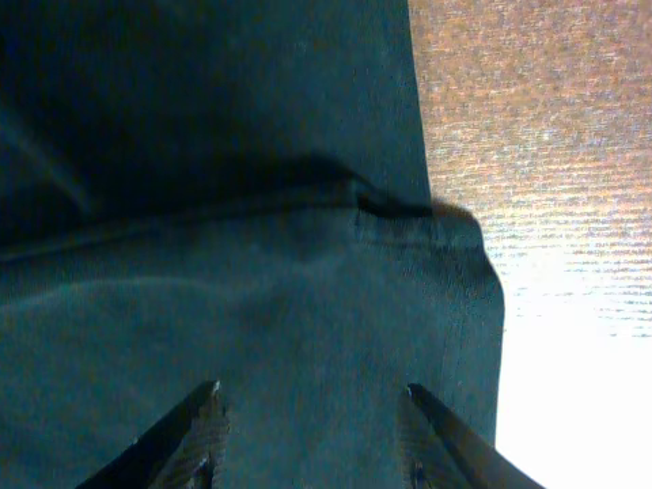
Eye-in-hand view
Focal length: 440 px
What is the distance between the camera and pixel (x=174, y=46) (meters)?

0.142

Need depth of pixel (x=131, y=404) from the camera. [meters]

0.172

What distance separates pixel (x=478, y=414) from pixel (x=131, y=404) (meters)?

0.134

